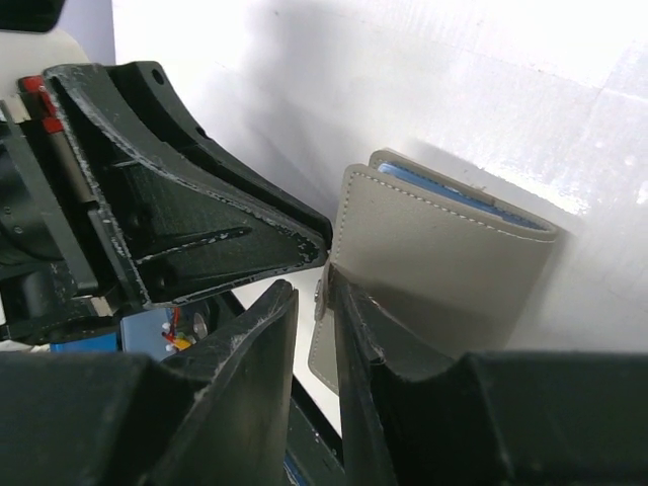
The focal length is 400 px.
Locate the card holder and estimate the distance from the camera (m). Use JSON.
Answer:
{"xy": [446, 253], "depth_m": 0.122}

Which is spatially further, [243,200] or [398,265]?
[243,200]

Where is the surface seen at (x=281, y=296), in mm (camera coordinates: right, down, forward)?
(-14, 16, 118)

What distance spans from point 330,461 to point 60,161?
231mm

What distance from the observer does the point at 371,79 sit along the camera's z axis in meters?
0.162

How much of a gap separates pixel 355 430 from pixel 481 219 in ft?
0.231

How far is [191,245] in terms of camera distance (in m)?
0.161

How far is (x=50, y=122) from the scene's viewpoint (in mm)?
135

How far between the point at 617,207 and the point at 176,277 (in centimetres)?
16.1

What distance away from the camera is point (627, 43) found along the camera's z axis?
0.098 metres

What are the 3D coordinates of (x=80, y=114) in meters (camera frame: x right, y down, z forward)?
(-0.088, -0.046, 0.135)

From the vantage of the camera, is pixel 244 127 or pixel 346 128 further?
pixel 244 127

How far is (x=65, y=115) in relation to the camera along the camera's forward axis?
0.429 feet

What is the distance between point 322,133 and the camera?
192 mm

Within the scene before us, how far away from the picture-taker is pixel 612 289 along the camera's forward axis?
11.1cm

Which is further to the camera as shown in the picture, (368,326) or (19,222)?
(19,222)

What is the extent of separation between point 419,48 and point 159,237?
0.128 meters

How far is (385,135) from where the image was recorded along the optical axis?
6.41 inches
